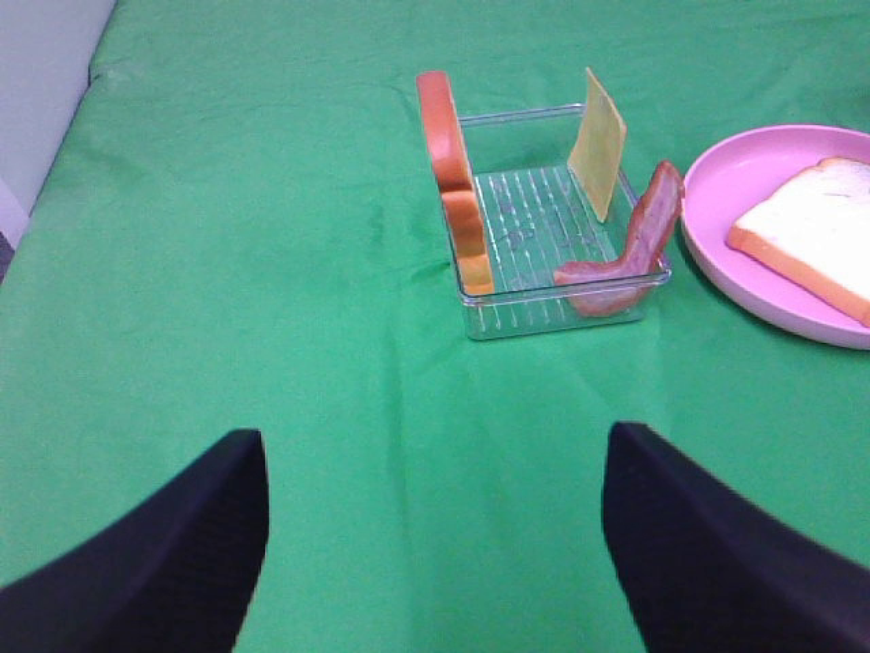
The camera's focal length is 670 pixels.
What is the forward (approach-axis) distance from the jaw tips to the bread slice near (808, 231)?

About 0.337 m along the axis.

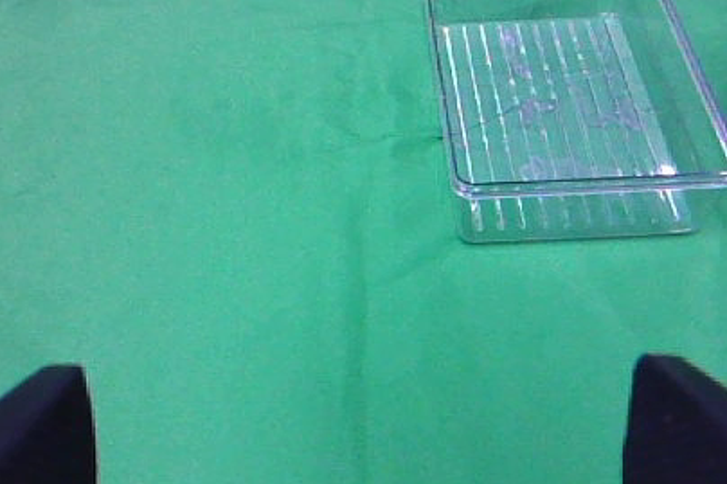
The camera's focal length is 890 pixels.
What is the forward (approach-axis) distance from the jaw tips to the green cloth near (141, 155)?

About 0.361 m along the axis.

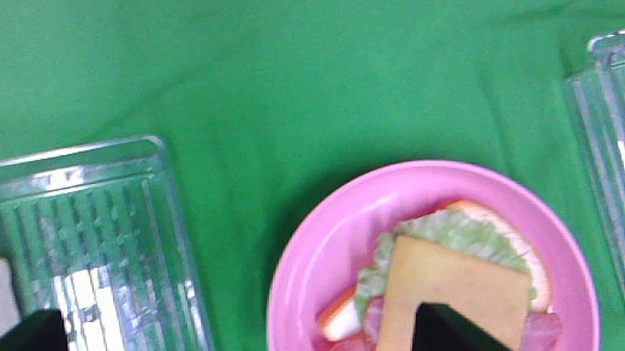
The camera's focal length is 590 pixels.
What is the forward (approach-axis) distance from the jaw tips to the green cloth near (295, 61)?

About 0.291 m along the axis.

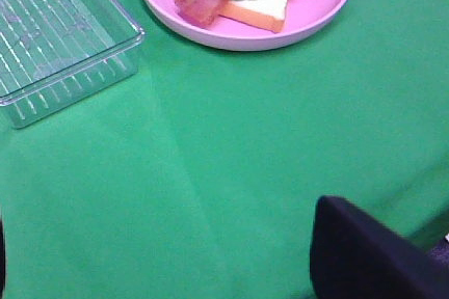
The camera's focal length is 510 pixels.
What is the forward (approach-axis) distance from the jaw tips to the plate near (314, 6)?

About 0.390 m along the axis.

